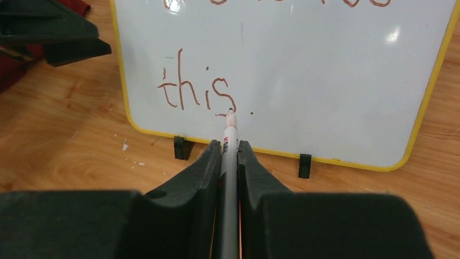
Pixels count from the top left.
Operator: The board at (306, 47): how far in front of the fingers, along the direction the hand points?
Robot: 13.7 centimeters
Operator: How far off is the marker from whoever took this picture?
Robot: 8.6 centimeters
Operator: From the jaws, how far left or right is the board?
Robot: right by 7.1 centimeters
